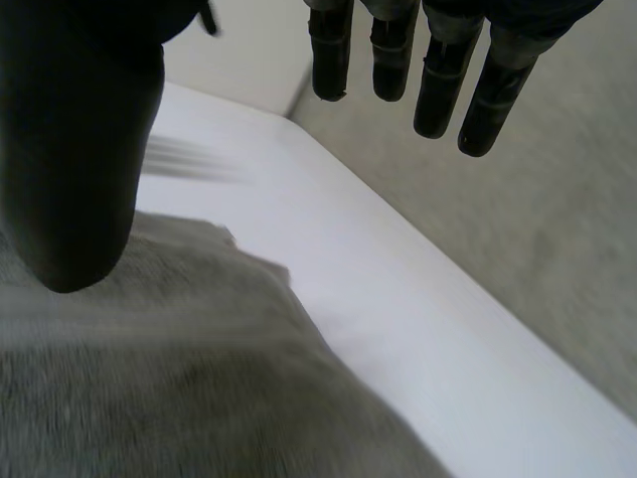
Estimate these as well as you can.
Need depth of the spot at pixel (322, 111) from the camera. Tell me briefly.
Estimated at 83.3 centimeters.
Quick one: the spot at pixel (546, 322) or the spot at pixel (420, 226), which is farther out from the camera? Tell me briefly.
The spot at pixel (420, 226), I'd say.
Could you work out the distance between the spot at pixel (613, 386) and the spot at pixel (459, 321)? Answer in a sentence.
The distance is about 22.4 centimeters.
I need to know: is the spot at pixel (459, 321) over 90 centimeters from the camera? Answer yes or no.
no
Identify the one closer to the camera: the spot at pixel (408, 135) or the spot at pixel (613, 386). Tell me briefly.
Looks like the spot at pixel (613, 386).
